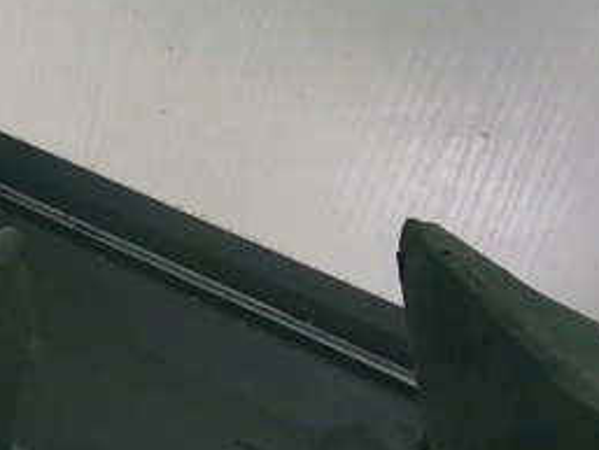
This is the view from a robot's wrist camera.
<question>Distance of point column 355, row 343 from the lens?</question>
<answer>Roughly 407mm</answer>
<question>Tell me the distance from the viewpoint to point column 464, row 43.</question>
<answer>Roughly 341mm</answer>
<question>Let me know whether point column 460, row 10 is farther from the camera than 600mm.</question>
<answer>Nope</answer>
<question>distance from point column 460, row 10 to point column 355, row 343?</question>
<answer>Roughly 153mm</answer>
